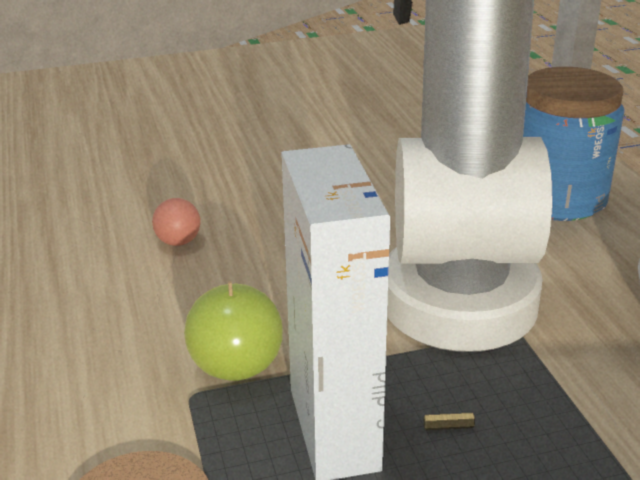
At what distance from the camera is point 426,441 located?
0.559 metres

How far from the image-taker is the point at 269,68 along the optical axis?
1109 millimetres

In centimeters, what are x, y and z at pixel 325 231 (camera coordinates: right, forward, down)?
(0.3, 44.0, -0.4)

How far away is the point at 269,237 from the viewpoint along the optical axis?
2.530 ft

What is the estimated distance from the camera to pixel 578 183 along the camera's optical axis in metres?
0.762

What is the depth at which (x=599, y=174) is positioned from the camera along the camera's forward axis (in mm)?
763

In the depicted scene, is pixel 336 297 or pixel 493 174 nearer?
pixel 336 297

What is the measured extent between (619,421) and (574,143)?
0.259 m

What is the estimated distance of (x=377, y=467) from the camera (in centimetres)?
53.5

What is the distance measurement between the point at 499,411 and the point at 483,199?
0.454 feet

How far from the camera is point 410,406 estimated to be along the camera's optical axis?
58.6 centimetres

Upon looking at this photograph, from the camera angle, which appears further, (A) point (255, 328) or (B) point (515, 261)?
(B) point (515, 261)

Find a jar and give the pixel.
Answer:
(576, 135)

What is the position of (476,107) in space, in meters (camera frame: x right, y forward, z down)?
(0.100, 0.570, -0.084)

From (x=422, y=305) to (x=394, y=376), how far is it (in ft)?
0.175

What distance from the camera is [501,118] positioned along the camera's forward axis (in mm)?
575

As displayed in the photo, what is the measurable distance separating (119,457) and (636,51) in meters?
3.305

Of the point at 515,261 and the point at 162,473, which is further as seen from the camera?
the point at 515,261
